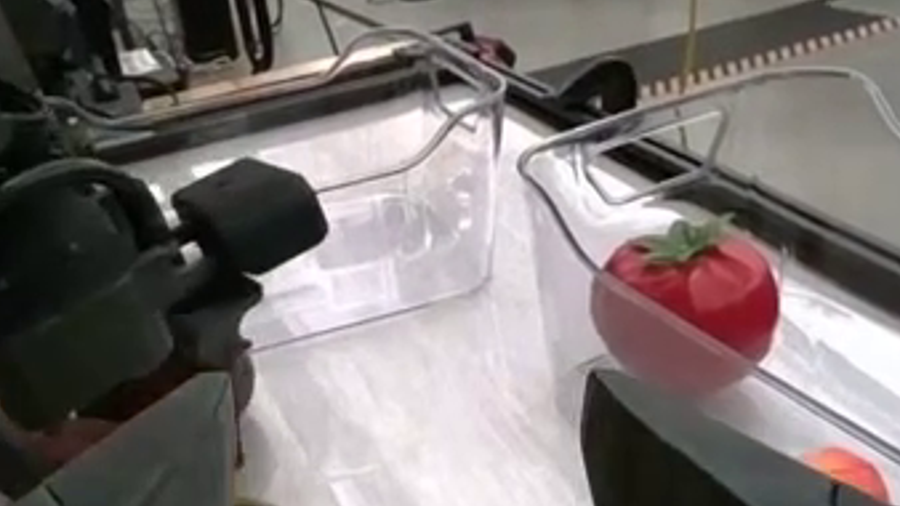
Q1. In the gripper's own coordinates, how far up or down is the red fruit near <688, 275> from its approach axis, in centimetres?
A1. 6 down

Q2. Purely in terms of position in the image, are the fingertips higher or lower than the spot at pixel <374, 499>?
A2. Higher

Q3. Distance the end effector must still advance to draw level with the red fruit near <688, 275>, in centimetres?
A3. 22

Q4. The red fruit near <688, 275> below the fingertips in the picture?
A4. No

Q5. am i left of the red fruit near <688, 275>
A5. Yes

